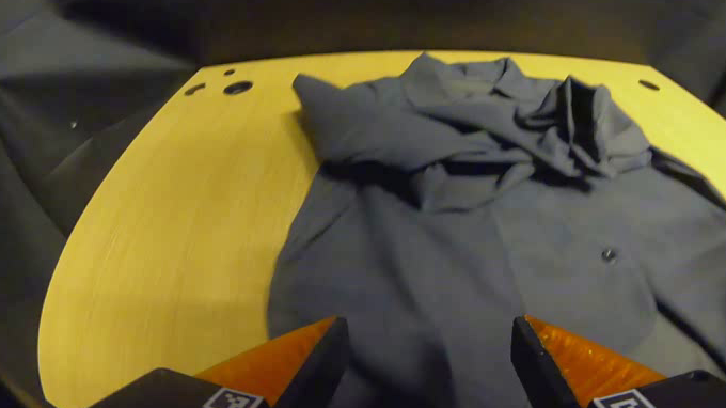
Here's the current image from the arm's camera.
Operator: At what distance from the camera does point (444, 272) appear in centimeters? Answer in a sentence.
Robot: It's roughly 23.7 cm from the lens.
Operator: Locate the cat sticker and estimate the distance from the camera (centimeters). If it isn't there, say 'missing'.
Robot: missing
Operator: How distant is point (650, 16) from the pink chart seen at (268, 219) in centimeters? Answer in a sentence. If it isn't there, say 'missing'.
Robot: missing
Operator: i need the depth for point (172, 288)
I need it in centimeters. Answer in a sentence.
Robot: I'd say 24.8 cm.
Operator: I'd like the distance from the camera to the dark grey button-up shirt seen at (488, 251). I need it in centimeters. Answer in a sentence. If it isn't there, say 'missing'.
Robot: It's roughly 24.6 cm from the lens.
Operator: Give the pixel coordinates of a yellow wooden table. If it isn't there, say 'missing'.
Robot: (178, 229)
